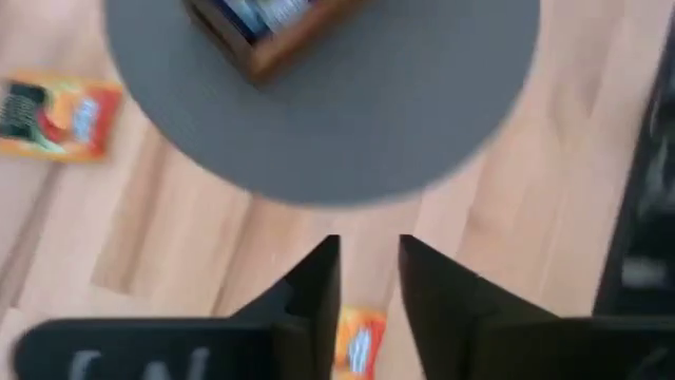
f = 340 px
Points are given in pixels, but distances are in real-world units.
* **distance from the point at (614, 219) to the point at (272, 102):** 0.34m.
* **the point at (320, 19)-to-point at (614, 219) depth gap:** 0.09m.
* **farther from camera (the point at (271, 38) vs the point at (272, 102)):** The point at (272, 102).
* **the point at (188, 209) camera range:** 0.27m.
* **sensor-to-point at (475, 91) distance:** 0.31m.
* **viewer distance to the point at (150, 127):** 0.26m.
